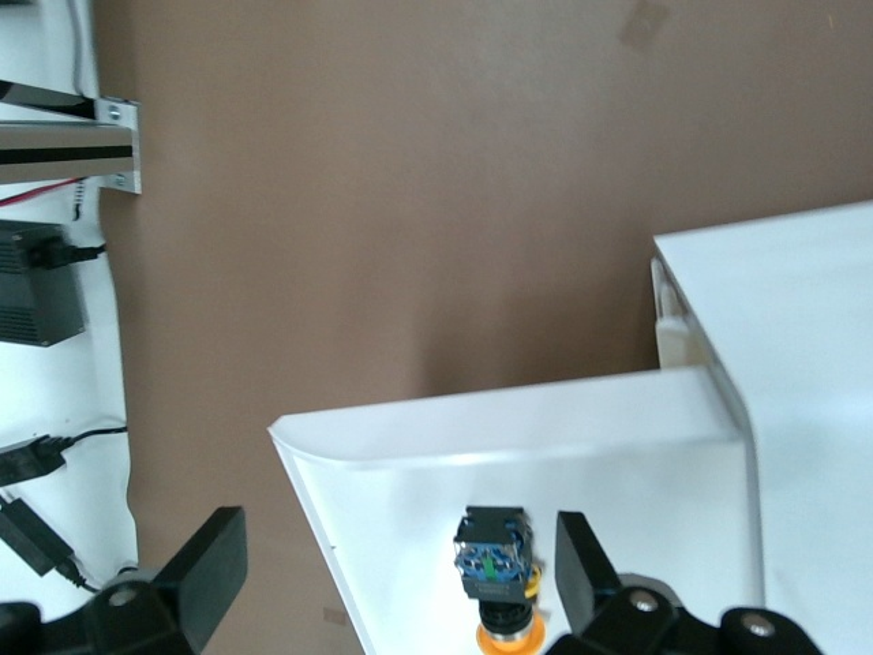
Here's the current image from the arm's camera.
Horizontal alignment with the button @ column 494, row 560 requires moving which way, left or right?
right

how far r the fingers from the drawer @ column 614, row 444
0.085 m

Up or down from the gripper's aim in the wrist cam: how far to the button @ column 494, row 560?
down by 0.072 m

